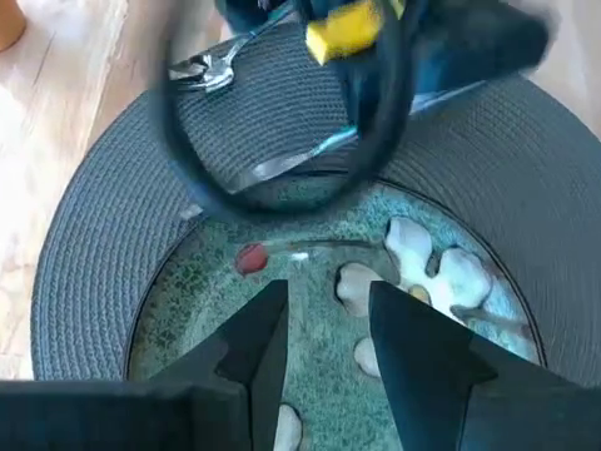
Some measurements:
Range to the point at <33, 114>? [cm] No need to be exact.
31 cm.
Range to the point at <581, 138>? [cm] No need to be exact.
27 cm.
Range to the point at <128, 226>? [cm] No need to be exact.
27 cm.
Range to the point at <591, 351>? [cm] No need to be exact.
22 cm.
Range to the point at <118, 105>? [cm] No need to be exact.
31 cm.
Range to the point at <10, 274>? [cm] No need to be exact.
27 cm.
